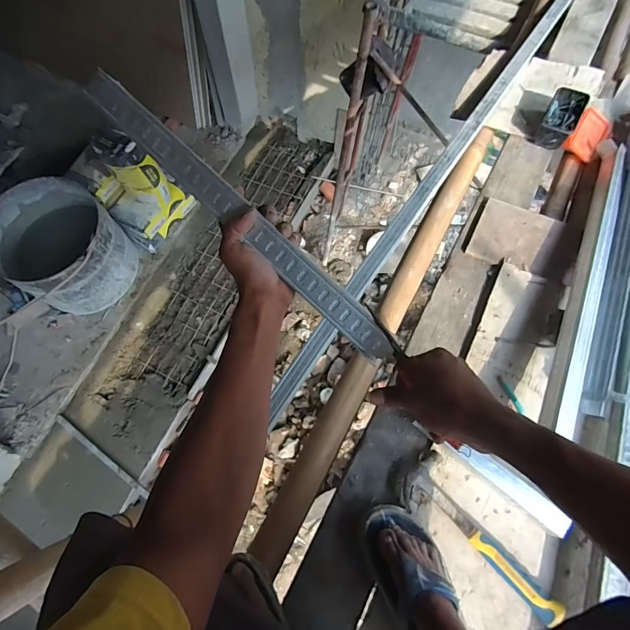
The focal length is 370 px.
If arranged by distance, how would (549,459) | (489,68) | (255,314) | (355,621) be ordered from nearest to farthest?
(549,459) → (255,314) → (355,621) → (489,68)

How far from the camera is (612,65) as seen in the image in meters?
1.168

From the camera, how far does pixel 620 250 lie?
80.1cm

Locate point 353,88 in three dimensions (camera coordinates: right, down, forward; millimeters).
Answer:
(157, -973, 1631)

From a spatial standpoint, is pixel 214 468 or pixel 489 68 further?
pixel 489 68

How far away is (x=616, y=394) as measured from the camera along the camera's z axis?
2.233ft

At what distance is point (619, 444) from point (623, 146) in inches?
28.91

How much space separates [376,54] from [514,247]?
3.669ft

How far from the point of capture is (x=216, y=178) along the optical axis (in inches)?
15.75

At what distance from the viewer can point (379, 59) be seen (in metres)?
1.523

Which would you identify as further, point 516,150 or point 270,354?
point 516,150

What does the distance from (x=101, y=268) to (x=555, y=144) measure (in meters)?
2.563

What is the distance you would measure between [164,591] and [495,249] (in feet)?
2.883

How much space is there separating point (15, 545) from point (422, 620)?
0.798 metres

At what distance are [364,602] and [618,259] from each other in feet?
2.658

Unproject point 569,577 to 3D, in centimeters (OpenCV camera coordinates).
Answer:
(39.9, 41.7, 60.0)

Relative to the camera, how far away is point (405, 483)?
2.123 ft

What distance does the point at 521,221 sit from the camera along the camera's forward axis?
89.7 cm

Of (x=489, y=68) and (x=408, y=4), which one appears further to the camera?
(x=408, y=4)

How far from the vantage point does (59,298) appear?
2.393 m

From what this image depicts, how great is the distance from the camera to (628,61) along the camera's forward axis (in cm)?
117.2

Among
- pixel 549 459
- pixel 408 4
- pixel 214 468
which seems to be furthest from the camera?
pixel 408 4

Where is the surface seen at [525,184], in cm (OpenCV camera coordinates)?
(51.3, -32.1, 95.4)
